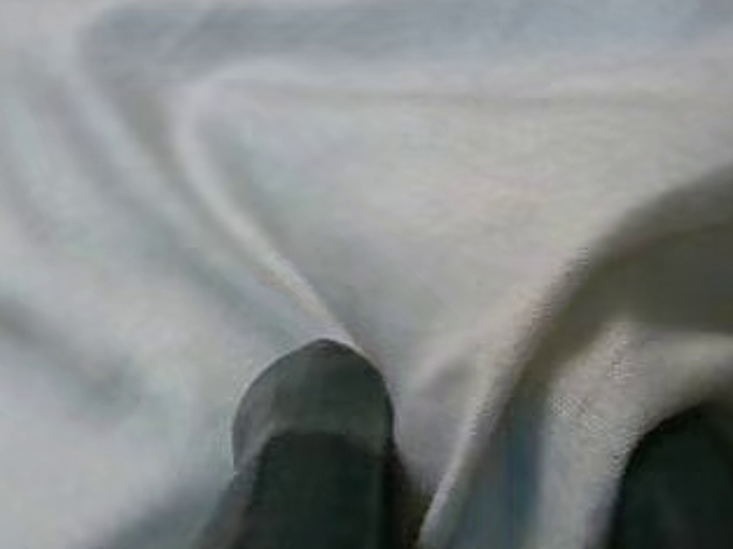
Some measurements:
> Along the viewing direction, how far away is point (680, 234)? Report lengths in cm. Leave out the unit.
8
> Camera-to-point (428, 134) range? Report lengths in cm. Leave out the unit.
11
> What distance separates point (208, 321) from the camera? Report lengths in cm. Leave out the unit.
11
